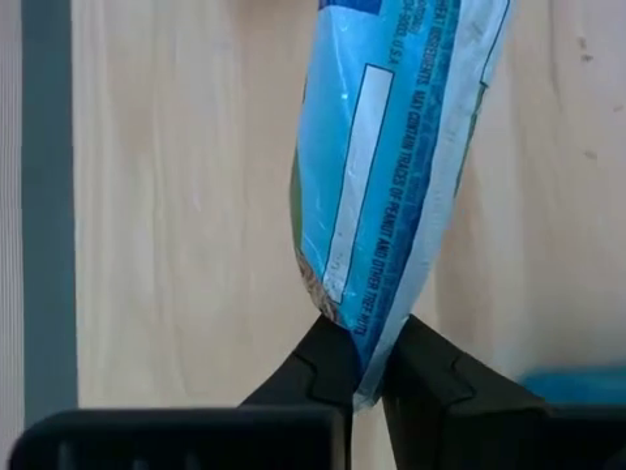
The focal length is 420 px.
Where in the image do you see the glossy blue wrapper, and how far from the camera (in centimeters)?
[387,171], 7.2 centimeters

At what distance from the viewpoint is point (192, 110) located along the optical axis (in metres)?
0.222

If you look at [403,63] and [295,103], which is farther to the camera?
[295,103]

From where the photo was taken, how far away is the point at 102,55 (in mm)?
224

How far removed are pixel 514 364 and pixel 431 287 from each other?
0.057 meters

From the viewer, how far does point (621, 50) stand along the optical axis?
0.226 metres

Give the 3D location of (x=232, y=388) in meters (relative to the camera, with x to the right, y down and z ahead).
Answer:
(-0.039, 0.075, 0.206)

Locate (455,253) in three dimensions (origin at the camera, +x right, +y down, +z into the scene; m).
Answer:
(0.073, 0.010, 0.214)

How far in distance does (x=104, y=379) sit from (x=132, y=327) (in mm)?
28

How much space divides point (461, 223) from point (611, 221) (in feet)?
0.261

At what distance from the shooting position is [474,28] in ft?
0.210

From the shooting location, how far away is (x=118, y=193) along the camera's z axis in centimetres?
21.6

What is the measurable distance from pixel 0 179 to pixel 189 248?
0.341 feet

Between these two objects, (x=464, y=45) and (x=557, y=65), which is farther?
(x=557, y=65)

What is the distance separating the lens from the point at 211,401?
205 millimetres

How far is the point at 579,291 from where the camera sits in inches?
8.36

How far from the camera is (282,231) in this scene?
214mm
